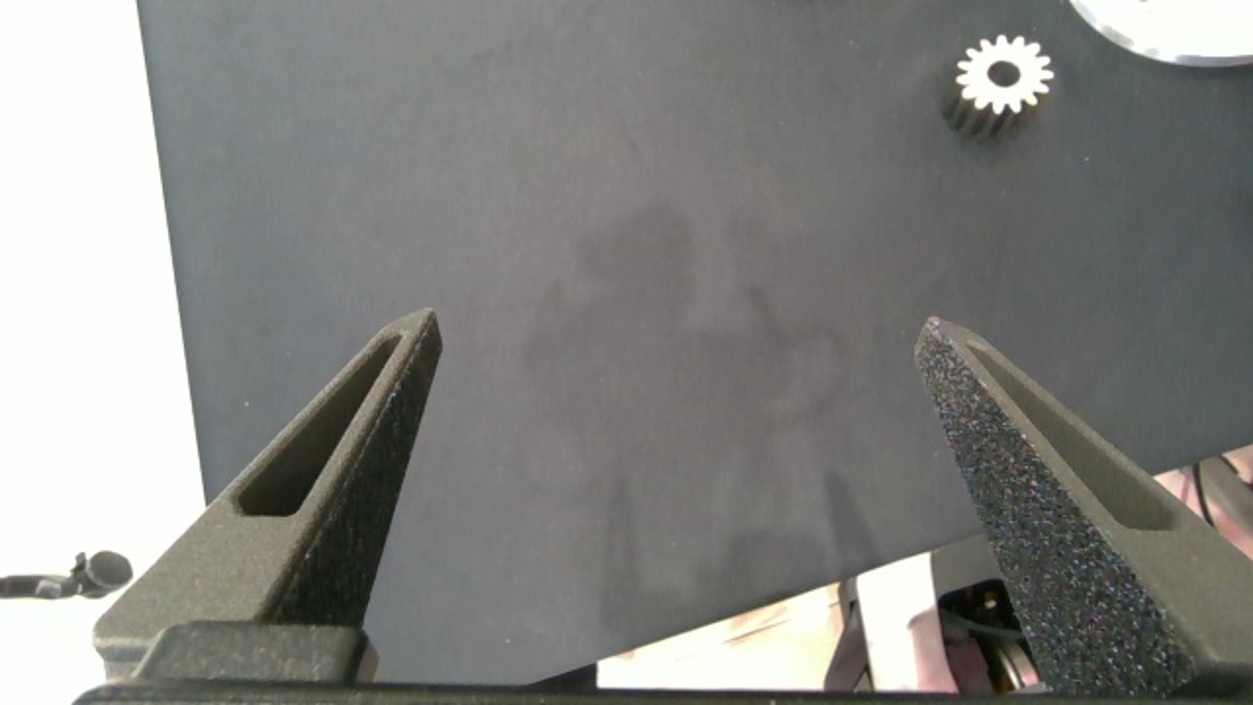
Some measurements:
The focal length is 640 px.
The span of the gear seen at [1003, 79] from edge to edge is 3.7cm.
